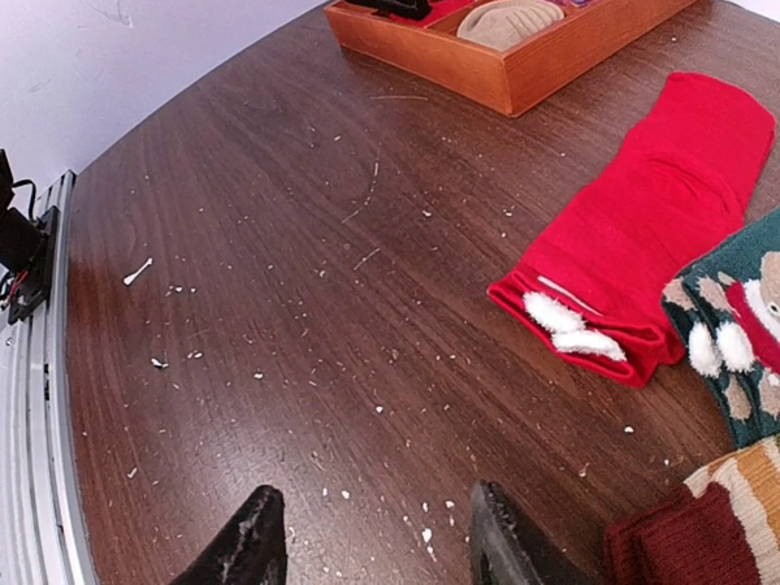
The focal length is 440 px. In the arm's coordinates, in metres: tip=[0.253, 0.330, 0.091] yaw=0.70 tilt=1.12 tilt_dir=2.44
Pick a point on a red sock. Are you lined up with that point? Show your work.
Red sock: pixel (671, 195)
Where the gripper would land if it went straight down: (445, 532)
Error right in the picture ≈ 0.139 m
Error up in the picture ≈ 0.130 m
Picture right, in the arm's axes = (cos(yaw), sin(yaw)) = (cos(0.70), sin(0.70)) = (0.765, 0.644)
Picture up, in the arm's axes = (-sin(yaw), cos(yaw)) = (-0.644, 0.765)
Move = error right * picture right + error up * picture up = 0.139 * (0.765, 0.644) + 0.130 * (-0.644, 0.765) = (0.023, 0.189) m
Goal = tip + move = (0.253, 0.330) + (0.023, 0.189) = (0.276, 0.519) m
Length of the move = sqrt(0.023^2 + 0.189^2) = 0.190 m
Lined up (within 0.02 m)? 0.190 >= 0.02, so no
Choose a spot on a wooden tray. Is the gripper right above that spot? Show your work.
Wooden tray: pixel (510, 81)
Where the gripper would land if it went straight down: (445, 532)
Error right in the picture ≈ 0.080 m
Error up in the picture ≈ 0.239 m
Picture right, in the arm's axes = (cos(yaw), sin(yaw)) = (cos(0.70), sin(0.70)) = (0.765, 0.644)
Picture up, in the arm's axes = (-sin(yaw), cos(yaw)) = (-0.644, 0.765)
Move = error right * picture right + error up * picture up = 0.080 * (0.765, 0.644) + 0.239 * (-0.644, 0.765) = (-0.093, 0.234) m
Goal = tip + move = (0.253, 0.330) + (-0.093, 0.234) = (0.160, 0.564) m
Length of the move = sqrt((-0.093)^2 + 0.234^2) = 0.252 m
Lined up (within 0.02 m)? 0.252 >= 0.02, so no
